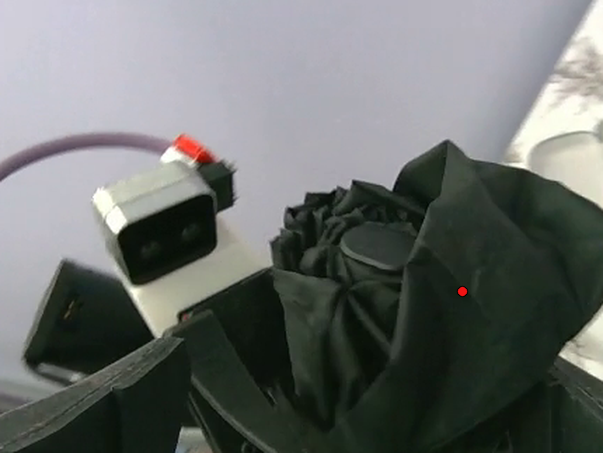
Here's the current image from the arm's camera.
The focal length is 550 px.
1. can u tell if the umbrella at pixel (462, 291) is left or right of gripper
right
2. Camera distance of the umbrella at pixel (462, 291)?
approximately 105 millimetres
